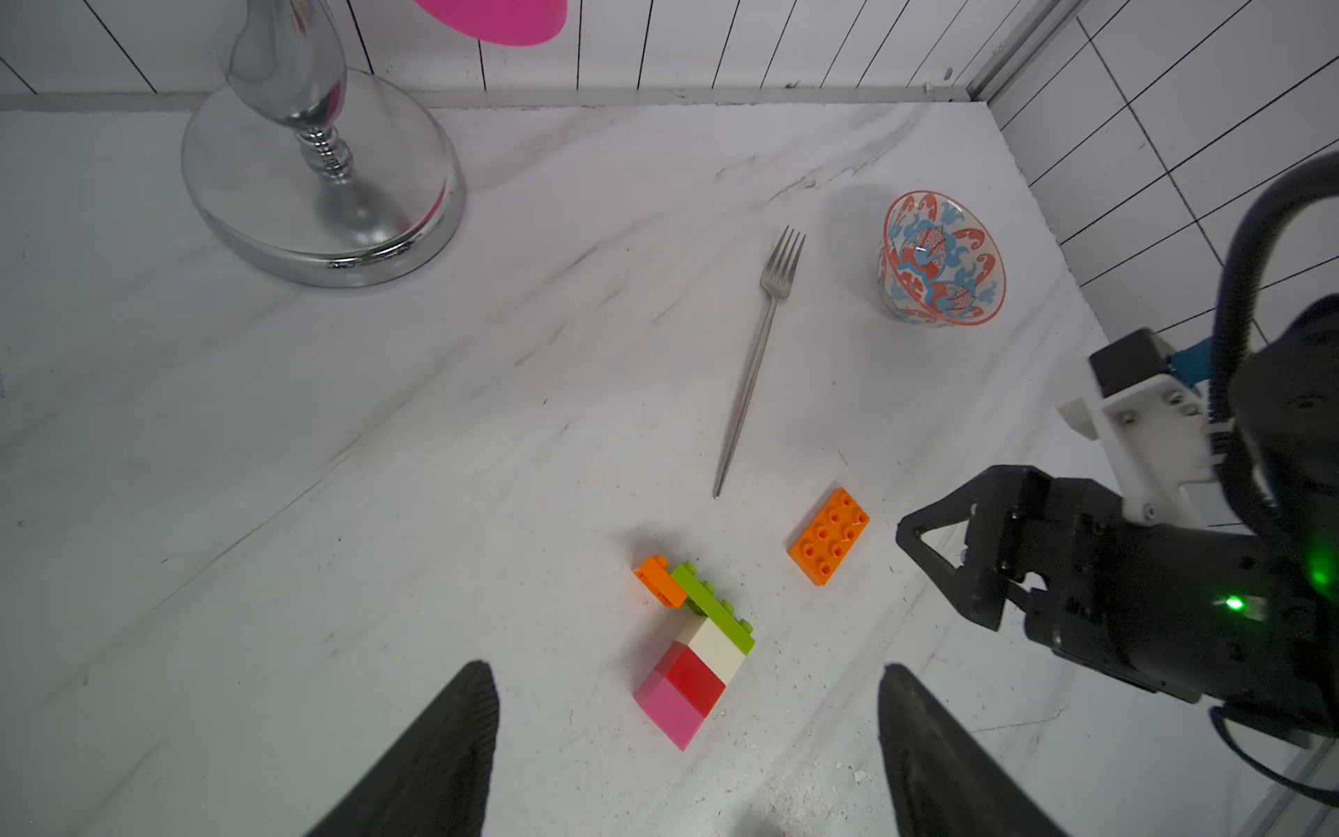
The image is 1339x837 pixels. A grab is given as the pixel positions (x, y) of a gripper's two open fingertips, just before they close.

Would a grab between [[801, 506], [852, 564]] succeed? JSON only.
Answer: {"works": true}

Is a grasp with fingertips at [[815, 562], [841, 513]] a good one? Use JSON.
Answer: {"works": false, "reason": "too_narrow"}

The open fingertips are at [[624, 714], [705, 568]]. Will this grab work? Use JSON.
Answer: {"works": true}

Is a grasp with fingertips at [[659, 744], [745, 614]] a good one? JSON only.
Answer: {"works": true}

